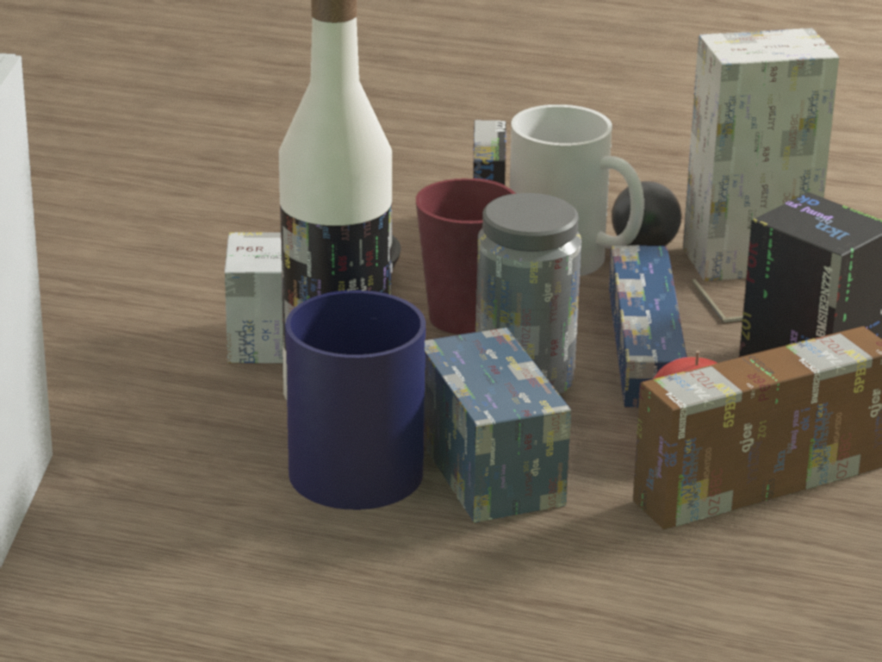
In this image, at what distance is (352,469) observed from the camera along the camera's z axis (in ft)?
4.754

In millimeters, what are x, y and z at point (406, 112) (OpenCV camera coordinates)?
(-32, -199, 2040)

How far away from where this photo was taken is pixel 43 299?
5.620 feet

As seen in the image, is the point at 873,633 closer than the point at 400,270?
Yes

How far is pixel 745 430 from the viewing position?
1443mm

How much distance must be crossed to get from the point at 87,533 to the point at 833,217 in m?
0.566

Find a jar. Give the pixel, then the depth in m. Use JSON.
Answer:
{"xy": [531, 279], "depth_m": 1.533}

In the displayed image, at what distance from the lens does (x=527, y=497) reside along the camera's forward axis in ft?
4.782

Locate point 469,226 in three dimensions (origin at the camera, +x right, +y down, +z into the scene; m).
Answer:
(0.021, -0.076, 1.618)

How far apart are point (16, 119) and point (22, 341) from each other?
0.144 meters

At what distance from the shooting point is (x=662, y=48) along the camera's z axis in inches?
86.15

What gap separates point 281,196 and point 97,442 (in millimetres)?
211

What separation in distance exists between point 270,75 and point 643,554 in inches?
33.04

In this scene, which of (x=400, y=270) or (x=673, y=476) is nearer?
(x=673, y=476)

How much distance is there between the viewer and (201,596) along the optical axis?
1.377 m

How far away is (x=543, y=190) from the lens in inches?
67.85

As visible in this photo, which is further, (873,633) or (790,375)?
(790,375)

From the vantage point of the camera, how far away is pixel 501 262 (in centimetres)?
153.4
